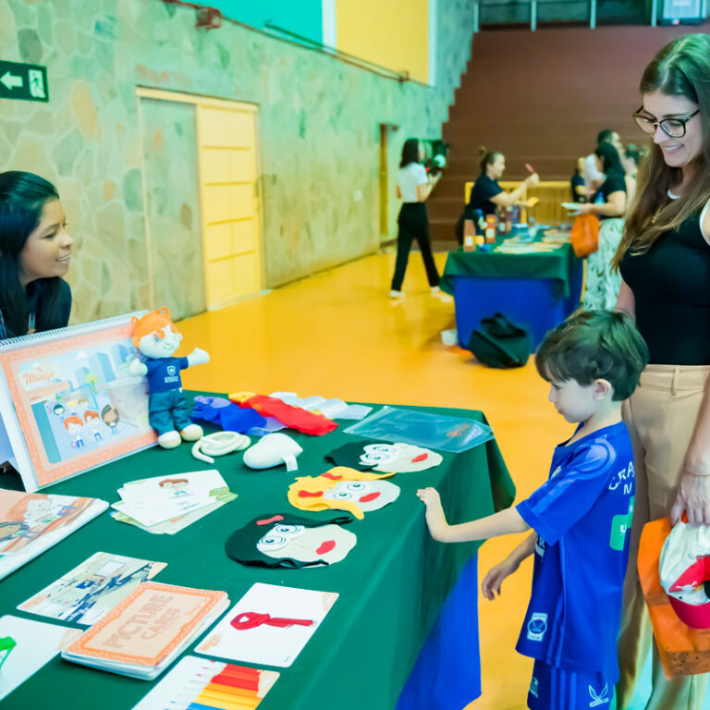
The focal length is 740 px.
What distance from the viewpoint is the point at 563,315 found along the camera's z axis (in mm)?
5863

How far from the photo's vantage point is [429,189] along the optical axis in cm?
734

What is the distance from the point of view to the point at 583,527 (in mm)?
1357

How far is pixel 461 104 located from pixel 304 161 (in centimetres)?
679

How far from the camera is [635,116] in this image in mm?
1544

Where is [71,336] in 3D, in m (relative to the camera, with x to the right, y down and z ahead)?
(-0.59, -0.04, 1.55)

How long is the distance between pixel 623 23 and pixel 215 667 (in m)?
17.5

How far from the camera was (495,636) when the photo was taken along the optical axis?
2152mm

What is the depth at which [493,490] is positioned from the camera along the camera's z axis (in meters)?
1.94

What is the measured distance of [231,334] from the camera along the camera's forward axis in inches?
236

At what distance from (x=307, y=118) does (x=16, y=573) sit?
27.2ft

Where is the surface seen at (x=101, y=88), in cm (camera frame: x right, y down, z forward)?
(-184, -193, 536)

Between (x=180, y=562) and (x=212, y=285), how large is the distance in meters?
6.05

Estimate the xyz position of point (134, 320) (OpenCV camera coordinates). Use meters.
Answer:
(-0.50, -0.08, 1.67)

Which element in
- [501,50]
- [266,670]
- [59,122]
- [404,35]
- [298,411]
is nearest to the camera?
[266,670]

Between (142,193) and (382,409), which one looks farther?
(142,193)

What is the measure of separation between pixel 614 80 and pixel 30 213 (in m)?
14.2

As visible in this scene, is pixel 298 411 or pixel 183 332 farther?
pixel 183 332

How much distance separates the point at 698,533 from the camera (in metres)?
1.38

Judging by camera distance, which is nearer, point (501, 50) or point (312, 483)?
point (312, 483)

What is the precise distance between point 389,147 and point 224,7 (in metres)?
5.26

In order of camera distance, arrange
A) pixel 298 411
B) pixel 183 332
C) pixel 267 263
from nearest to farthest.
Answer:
pixel 298 411
pixel 183 332
pixel 267 263

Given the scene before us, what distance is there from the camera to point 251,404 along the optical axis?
181 cm
